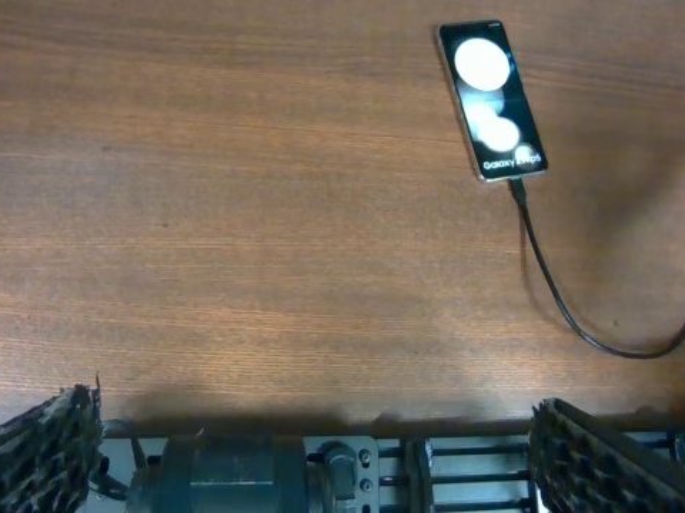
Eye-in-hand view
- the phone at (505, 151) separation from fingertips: 0.401 m
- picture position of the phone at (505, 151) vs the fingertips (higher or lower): higher
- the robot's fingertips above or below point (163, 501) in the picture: above
